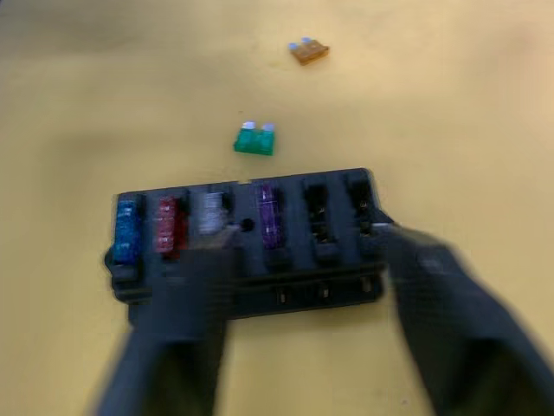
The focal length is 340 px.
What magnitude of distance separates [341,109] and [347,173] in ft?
0.208

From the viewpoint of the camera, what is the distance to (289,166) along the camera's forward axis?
155mm

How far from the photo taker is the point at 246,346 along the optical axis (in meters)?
0.120

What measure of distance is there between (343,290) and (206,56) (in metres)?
0.148

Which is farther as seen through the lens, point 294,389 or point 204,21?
point 204,21

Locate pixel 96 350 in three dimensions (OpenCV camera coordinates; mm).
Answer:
(-65, 52, 119)

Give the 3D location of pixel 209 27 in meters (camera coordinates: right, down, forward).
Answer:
(-0.042, -0.107, 0.202)

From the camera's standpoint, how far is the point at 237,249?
109 mm

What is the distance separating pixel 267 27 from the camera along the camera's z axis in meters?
0.203

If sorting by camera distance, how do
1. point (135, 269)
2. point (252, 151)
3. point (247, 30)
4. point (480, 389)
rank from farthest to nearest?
1. point (247, 30)
2. point (252, 151)
3. point (135, 269)
4. point (480, 389)

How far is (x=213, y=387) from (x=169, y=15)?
0.706ft

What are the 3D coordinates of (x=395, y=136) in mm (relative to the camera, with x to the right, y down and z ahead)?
(56, -33, 164)

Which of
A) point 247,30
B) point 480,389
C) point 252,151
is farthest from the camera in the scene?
point 247,30

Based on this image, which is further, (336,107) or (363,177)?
(336,107)

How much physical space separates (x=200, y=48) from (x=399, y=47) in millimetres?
115

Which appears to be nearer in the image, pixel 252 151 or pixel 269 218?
pixel 269 218

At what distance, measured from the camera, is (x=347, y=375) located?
115 millimetres

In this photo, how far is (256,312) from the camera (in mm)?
117

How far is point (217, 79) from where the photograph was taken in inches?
7.16

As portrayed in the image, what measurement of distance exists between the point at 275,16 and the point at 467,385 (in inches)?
8.37

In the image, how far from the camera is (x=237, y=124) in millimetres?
167

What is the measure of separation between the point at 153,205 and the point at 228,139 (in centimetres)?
6.0

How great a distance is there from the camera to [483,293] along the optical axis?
2.53 inches
